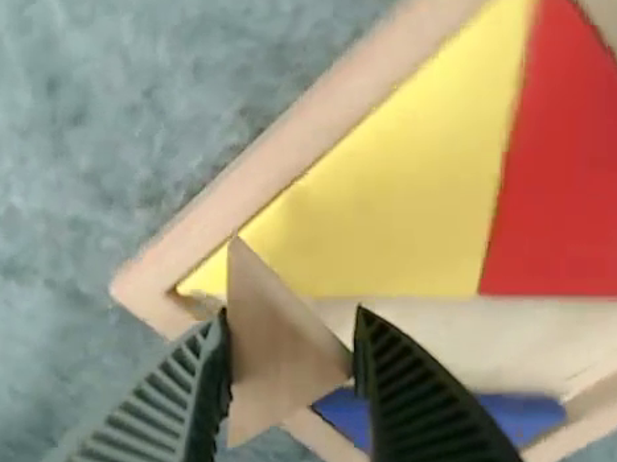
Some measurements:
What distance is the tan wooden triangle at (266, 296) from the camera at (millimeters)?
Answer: approximately 118 mm
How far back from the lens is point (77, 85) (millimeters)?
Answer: approximately 131 mm
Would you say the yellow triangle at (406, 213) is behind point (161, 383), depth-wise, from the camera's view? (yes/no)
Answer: yes
